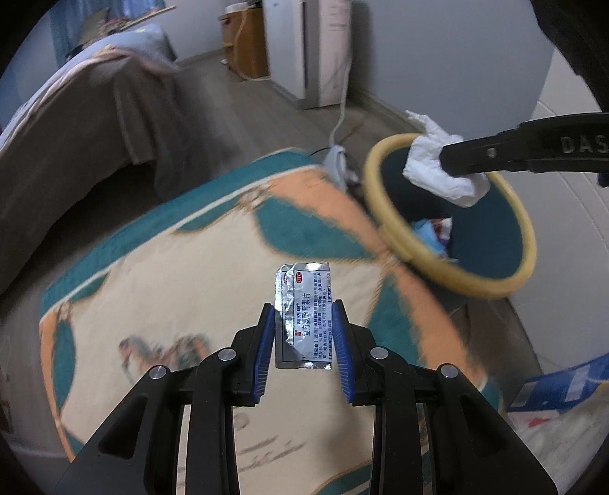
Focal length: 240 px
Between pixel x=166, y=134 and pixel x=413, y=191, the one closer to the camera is pixel x=413, y=191.
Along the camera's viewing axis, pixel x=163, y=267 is 227 mm out.
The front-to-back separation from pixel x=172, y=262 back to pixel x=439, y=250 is 130 mm.
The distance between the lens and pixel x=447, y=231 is 381 mm.
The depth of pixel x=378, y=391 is 61 mm.
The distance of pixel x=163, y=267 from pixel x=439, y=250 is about 411 mm.
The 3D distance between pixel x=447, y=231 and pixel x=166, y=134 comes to 742 mm.
